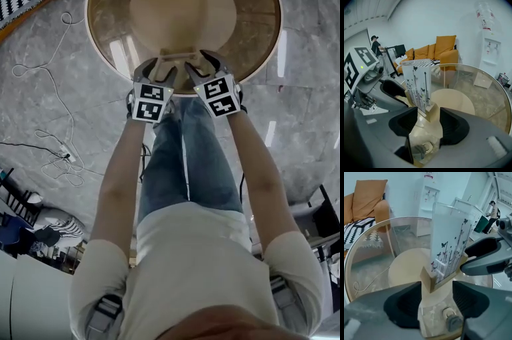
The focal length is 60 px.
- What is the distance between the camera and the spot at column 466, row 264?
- 10.8 cm
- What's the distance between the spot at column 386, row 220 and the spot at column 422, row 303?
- 52.1 cm
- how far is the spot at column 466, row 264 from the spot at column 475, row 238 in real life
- 196.6 cm
